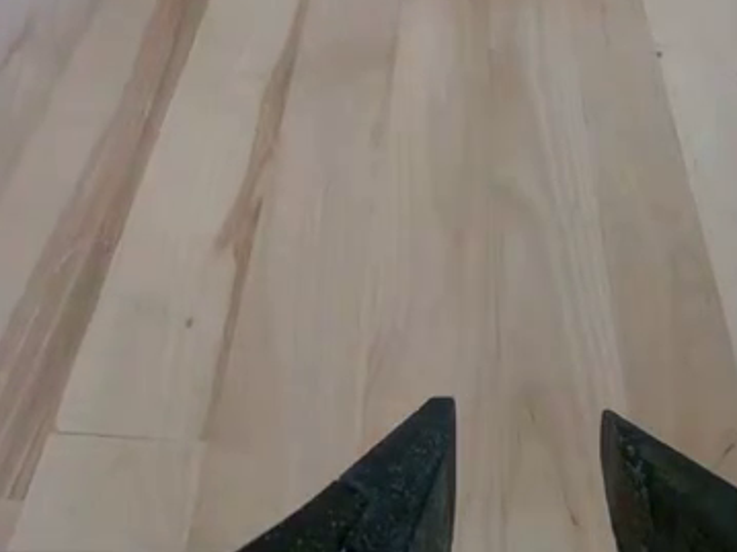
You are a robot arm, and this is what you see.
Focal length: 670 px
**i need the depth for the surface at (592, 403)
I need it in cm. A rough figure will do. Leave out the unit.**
22

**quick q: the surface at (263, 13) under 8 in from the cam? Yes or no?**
no

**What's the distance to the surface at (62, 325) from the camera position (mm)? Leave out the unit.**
233

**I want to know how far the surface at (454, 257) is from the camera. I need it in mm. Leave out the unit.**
258

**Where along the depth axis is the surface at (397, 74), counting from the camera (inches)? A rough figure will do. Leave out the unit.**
13

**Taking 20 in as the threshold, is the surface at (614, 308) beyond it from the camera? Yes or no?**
no

